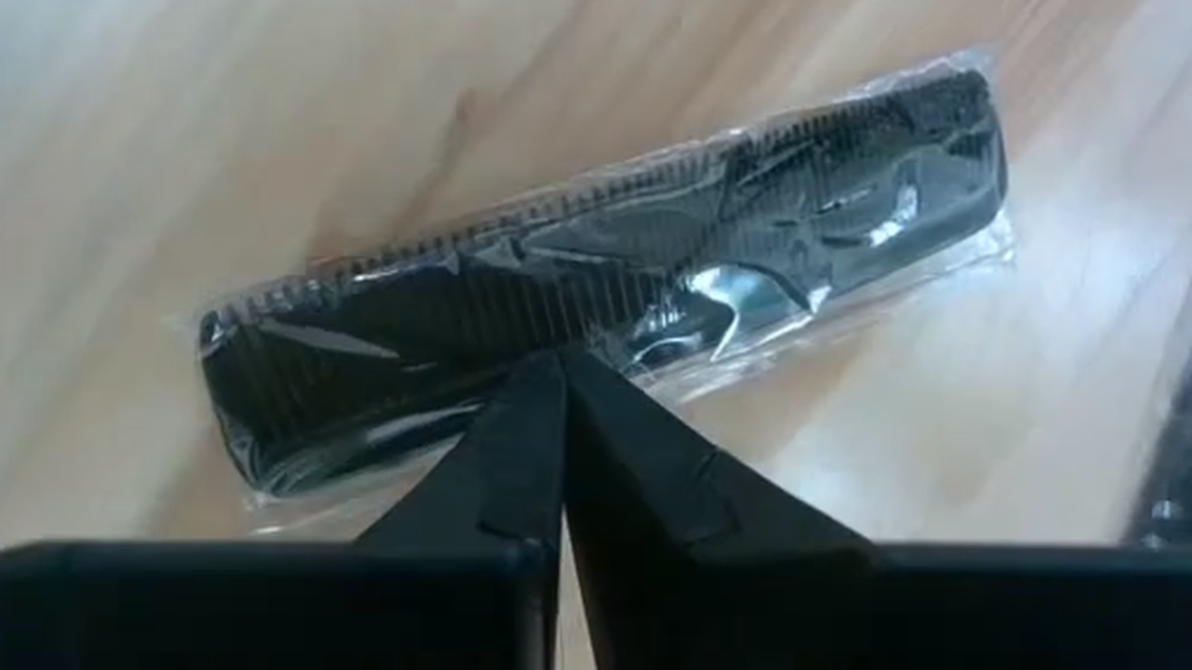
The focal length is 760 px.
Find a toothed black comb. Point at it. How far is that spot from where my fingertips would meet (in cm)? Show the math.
Where the fingertips would meet: at (569, 387), depth ≈ 11.0 cm
Toothed black comb: at (647, 262), depth ≈ 10.0 cm
Forward = object depth − fingertip depth = 10.0 − 11.0 = -1.0 cm
Right of the fingertips ≈ 0.9 cm
Down from the fingertips ≈ -1.8 cm
Straight-line distance = √(forward² + right² + down²) = √((-1.0)² + 0.9² + (-1.8)²) = 2.2 cm
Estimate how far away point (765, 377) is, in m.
0.11
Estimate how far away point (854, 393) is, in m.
0.11
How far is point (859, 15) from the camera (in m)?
0.10
